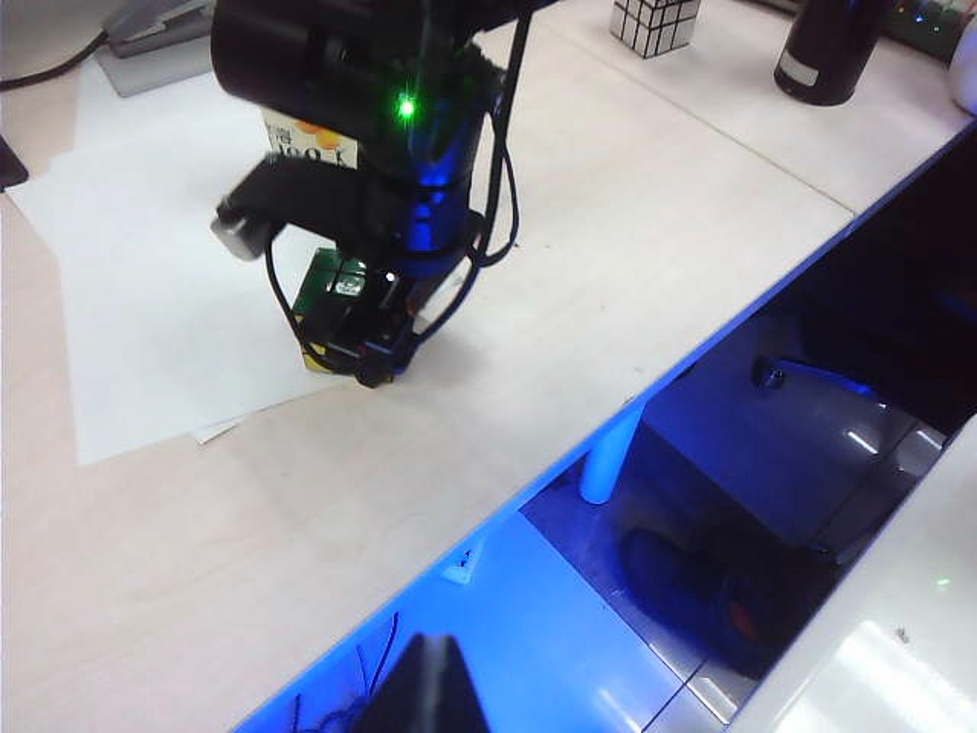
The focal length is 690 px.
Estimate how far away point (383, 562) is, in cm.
38.2
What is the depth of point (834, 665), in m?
0.379
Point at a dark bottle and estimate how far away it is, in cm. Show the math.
Location: (832, 52)
Endpoints: (793, 26), (868, 60)
Size in pixels = √((868 − 793)² + (60 − 26)²) = 82 px
Actual size ≈ 7.2 cm
Depth = focal length × actual size ÷ size in pixels = 690 × 7.2 ÷ 82 = 60.6 cm
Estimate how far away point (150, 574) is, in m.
0.373
